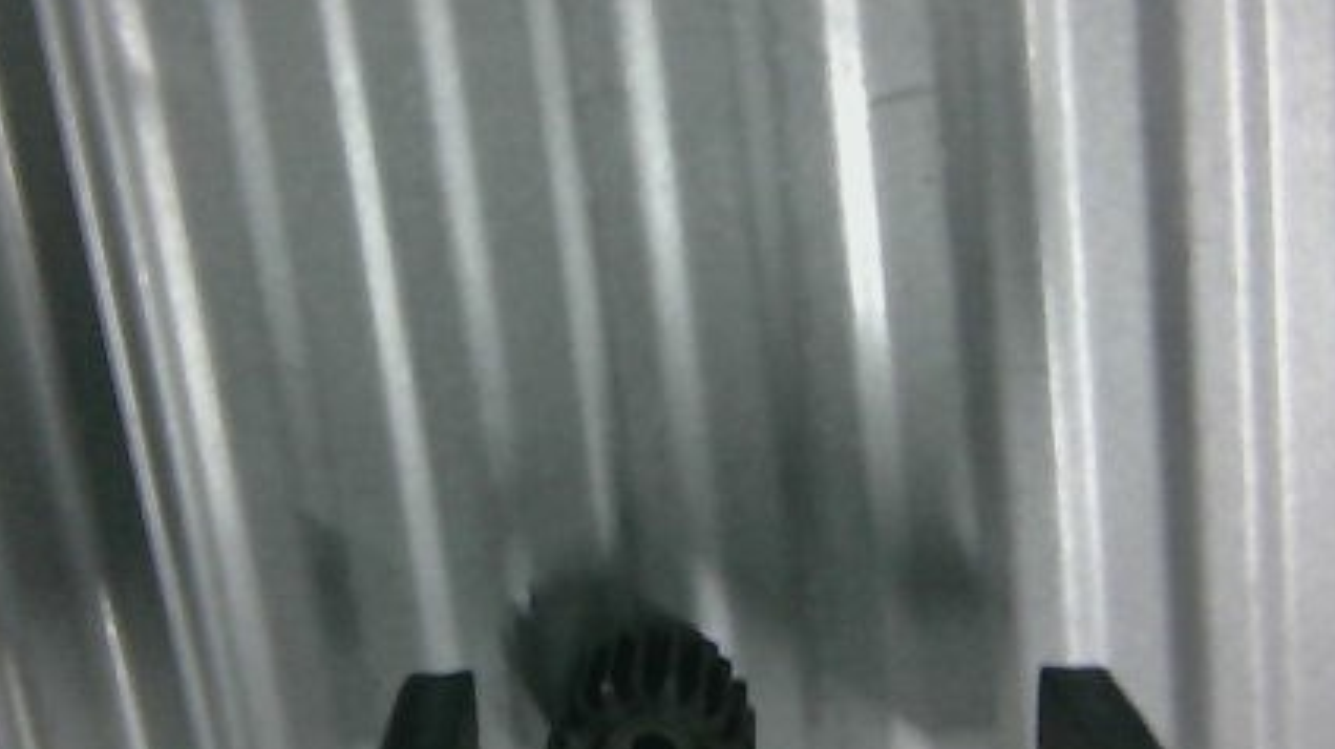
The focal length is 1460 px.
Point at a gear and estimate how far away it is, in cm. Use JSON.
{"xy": [656, 737], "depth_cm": 15.3}
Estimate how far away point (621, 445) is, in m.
0.155
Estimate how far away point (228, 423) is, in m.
0.155
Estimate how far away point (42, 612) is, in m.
0.158
